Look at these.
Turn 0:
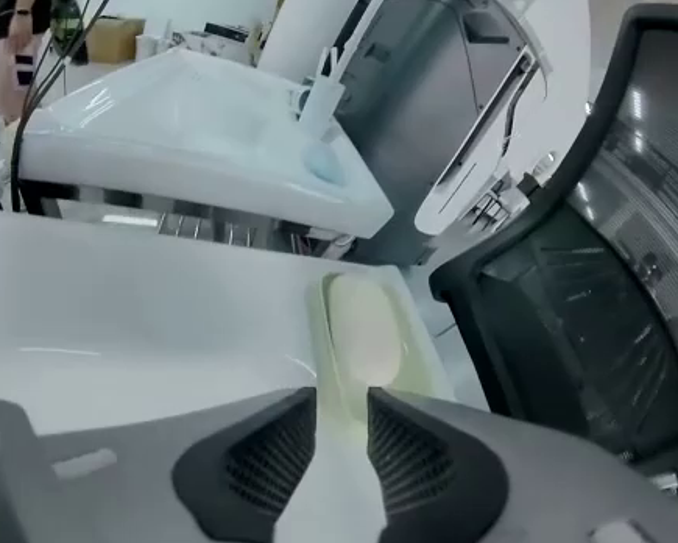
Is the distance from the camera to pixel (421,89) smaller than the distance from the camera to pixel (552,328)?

No.

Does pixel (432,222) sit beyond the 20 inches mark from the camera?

Yes.

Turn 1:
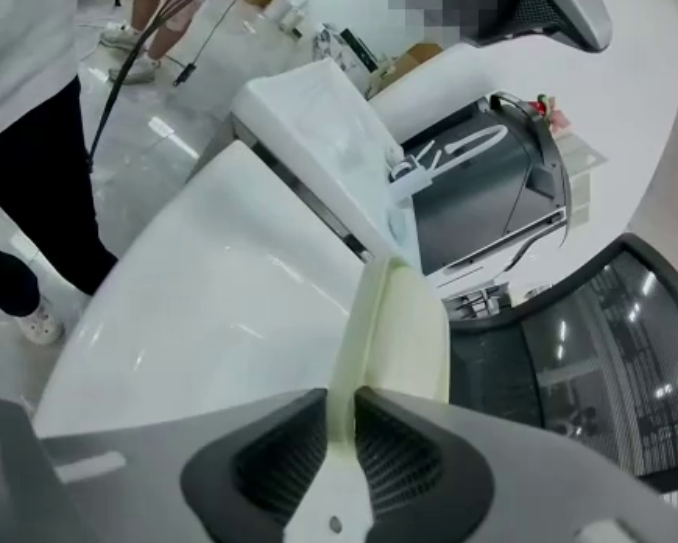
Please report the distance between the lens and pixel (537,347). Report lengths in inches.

16.0 inches.

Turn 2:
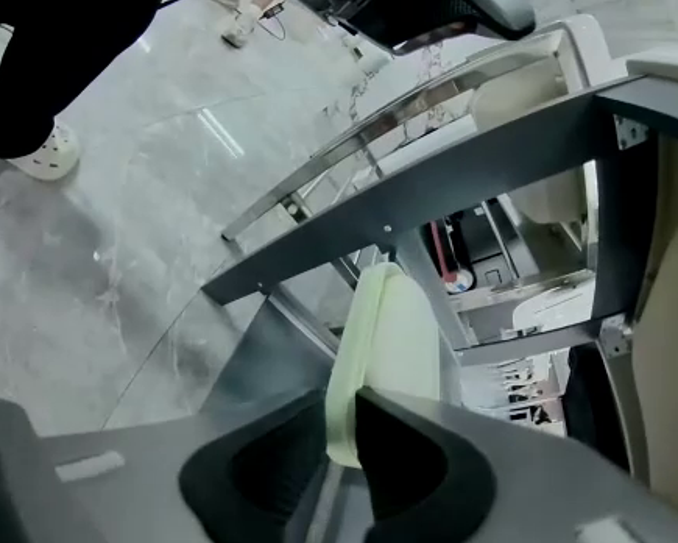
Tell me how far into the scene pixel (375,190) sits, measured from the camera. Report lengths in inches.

9.4 inches.

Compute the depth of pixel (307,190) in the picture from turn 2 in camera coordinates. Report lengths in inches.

35.0 inches.

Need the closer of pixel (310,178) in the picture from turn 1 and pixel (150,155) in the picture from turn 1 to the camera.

Pixel (310,178) in the picture from turn 1.

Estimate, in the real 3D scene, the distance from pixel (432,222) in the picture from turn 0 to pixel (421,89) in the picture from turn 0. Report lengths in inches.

19.9 inches.

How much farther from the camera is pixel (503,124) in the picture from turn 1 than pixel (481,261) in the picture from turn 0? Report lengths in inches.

14.6 inches.

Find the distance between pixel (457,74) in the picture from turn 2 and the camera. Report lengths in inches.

9.1 inches.

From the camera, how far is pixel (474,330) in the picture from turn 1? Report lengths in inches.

21.8 inches.

